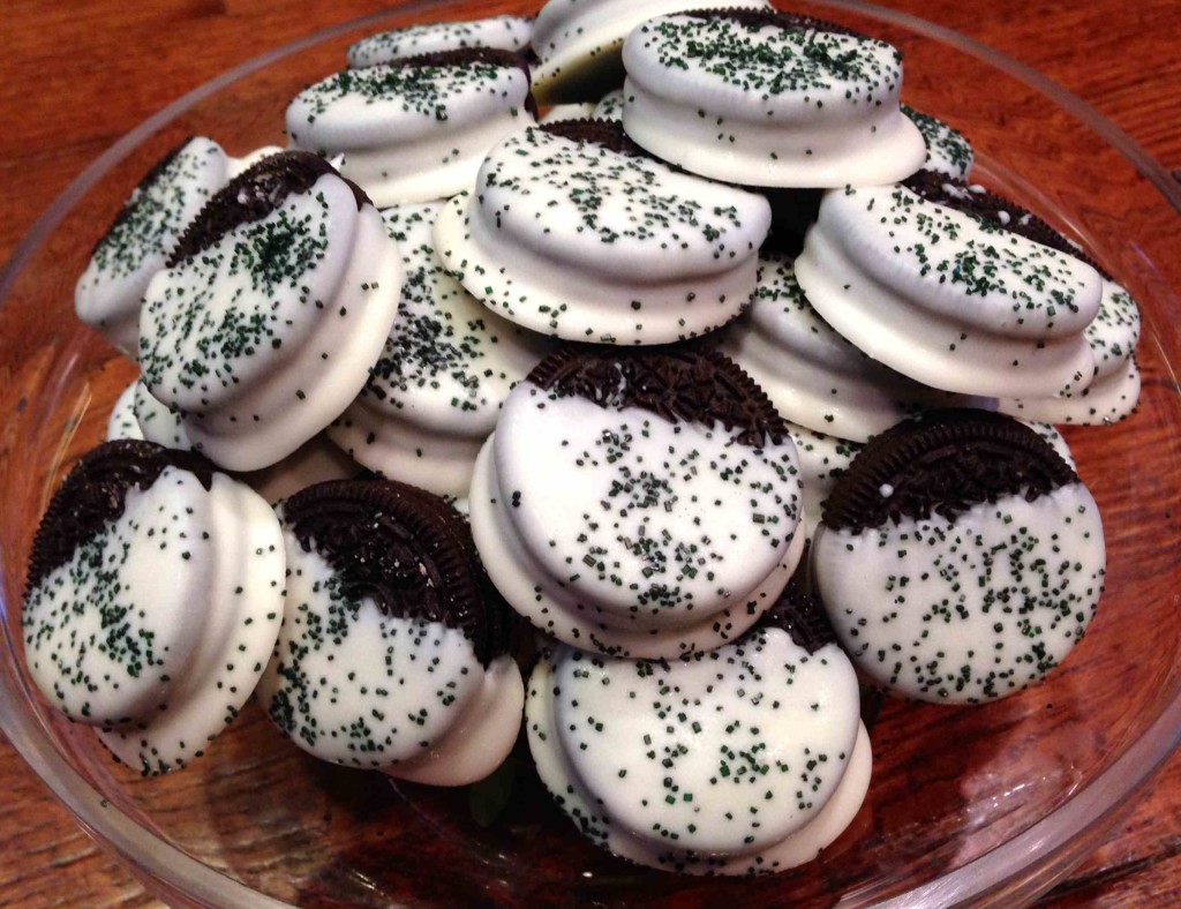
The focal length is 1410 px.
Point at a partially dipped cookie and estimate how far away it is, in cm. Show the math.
Location: (638, 502)
Opposite edges: (475, 473), (800, 531)
Size in the image = √((800 − 475)² + (531 − 473)²) = 330 px
Actual size ≈ 4.9 cm
Depth = focal length × actual size ÷ size in the image = 1410 × 4.9 ÷ 330 = 20.9 cm
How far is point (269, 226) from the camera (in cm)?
22.3
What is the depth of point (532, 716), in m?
0.221
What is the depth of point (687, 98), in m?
0.225
